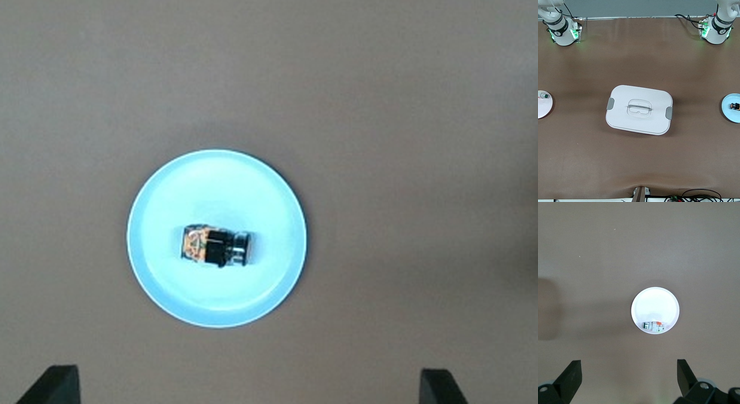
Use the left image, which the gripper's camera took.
Measure the width of the light blue plate at pixel (164, 282) from the image. -> 18.9 cm.
Please tell me the depth of the orange switch at pixel (214, 245) as seen from the camera. -> 58.0 cm.
Depth to the light blue plate at pixel (164, 282), please. -> 61.7 cm.
